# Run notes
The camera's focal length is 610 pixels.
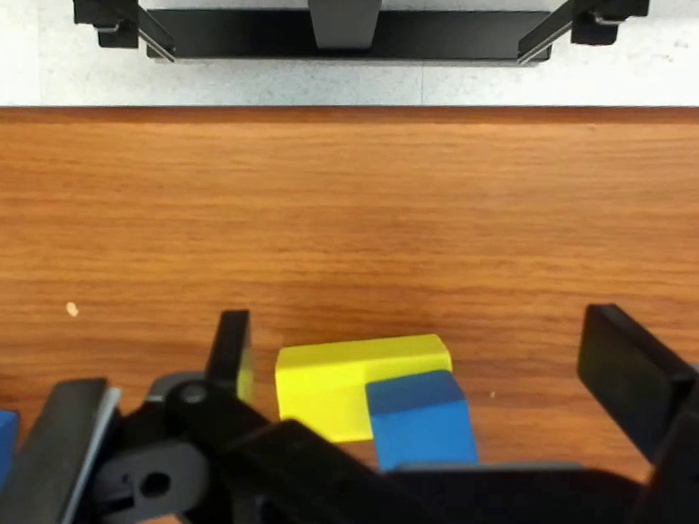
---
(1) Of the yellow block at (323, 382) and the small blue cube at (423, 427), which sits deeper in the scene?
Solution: The yellow block
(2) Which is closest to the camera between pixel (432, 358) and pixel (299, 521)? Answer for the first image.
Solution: Pixel (299, 521)
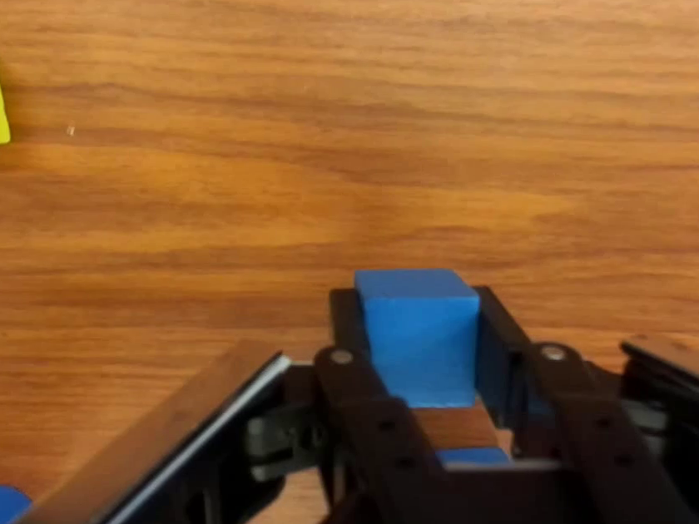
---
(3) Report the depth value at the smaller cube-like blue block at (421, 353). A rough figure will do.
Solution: 16 centimeters
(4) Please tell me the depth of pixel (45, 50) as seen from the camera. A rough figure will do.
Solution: 19 centimeters
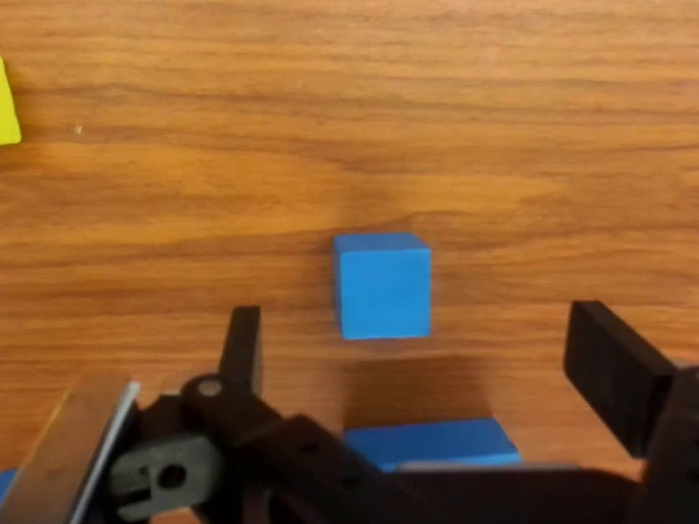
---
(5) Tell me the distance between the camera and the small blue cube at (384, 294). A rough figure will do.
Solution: 20 centimeters
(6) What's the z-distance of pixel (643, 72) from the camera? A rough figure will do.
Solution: 22 centimeters
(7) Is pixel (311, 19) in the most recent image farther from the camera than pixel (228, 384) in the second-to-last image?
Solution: Yes
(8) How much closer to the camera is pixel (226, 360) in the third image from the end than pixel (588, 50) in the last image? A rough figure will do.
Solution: 9 centimeters
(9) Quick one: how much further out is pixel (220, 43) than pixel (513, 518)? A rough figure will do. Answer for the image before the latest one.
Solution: 11 centimeters
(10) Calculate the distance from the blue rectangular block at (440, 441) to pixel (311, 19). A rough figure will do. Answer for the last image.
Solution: 16 centimeters
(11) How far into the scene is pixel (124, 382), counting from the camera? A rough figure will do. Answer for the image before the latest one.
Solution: 22 centimeters
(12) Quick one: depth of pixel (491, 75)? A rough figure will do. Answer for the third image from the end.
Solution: 94 centimeters
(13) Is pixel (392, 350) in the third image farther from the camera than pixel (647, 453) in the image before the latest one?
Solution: Yes
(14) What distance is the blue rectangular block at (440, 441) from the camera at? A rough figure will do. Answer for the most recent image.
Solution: 23 centimeters
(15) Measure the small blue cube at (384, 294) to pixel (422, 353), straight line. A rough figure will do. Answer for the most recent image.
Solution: 5 centimeters
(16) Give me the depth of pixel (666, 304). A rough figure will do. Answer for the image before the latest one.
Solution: 22 centimeters
